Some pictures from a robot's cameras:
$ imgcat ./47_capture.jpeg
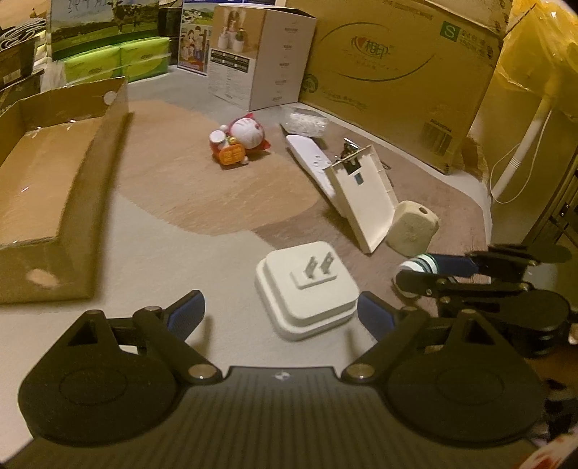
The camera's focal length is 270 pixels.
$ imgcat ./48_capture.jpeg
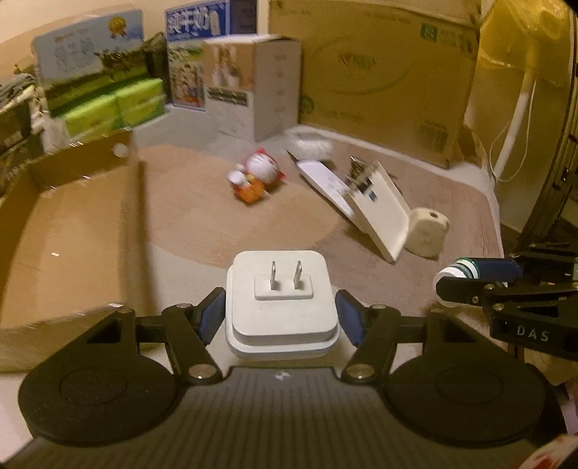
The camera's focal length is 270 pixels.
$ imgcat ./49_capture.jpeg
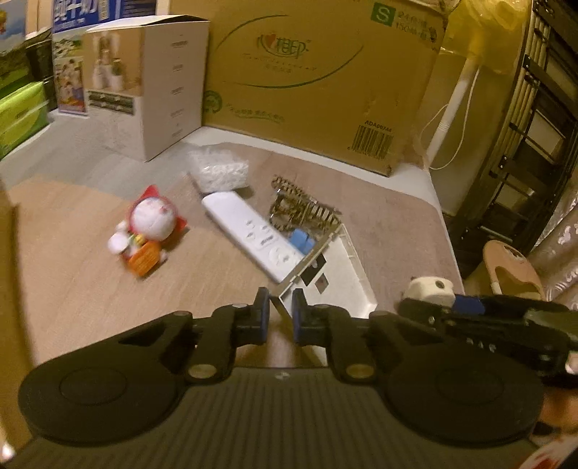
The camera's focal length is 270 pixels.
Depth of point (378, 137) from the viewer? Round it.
Close to 36 cm.
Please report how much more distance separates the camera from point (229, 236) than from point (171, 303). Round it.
6 cm more distance.
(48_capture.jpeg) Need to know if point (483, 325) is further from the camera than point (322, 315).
yes
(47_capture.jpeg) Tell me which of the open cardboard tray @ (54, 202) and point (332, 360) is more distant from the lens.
That would be the open cardboard tray @ (54, 202).
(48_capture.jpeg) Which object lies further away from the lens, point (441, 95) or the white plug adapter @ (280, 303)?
I'd go with point (441, 95).
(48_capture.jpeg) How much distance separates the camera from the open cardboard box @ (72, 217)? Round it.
That's 29 cm.
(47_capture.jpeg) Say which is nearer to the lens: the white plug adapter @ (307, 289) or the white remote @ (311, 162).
The white plug adapter is nearer.
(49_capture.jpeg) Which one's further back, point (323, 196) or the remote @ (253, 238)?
That's point (323, 196).
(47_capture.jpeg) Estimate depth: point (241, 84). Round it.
40 cm from the camera.
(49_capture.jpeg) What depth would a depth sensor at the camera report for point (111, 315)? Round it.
Point (111, 315) sits about 17 cm away.
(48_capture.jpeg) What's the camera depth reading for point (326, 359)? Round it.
I'd say 18 cm.
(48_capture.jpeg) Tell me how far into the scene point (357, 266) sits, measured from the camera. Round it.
Depth: 26 cm.
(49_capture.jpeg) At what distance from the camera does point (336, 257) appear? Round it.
Close to 18 cm.
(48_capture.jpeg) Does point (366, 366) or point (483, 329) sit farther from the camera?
My answer is point (483, 329).
